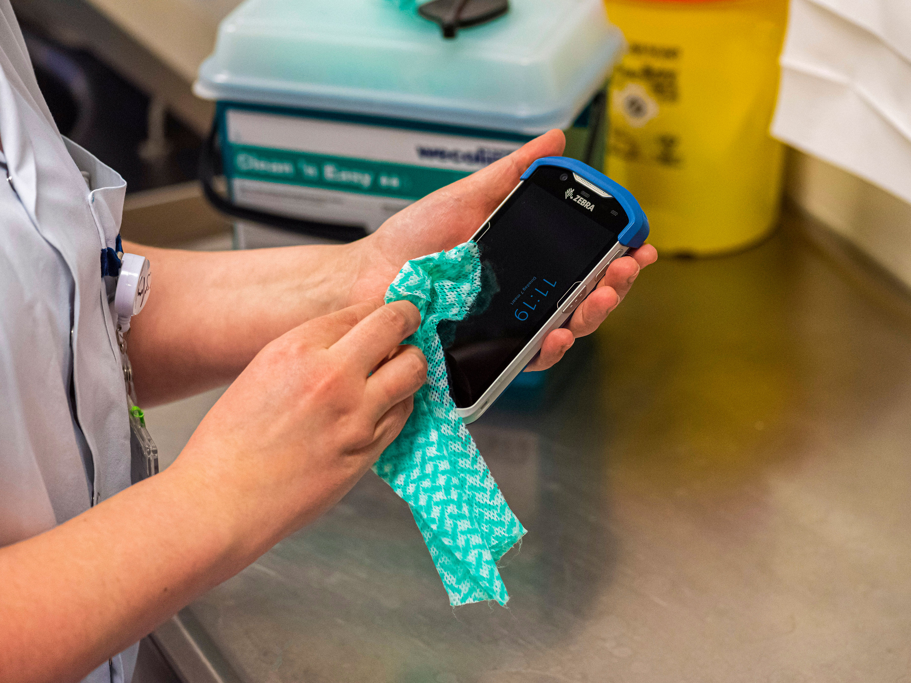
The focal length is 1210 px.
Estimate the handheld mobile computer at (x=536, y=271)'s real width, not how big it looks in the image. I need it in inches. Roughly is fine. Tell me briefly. Maybe 3 inches.
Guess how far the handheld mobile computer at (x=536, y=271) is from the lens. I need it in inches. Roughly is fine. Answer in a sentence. I'd say 27 inches.
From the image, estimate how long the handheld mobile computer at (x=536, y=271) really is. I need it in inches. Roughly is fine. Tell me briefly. Approximately 6 inches.
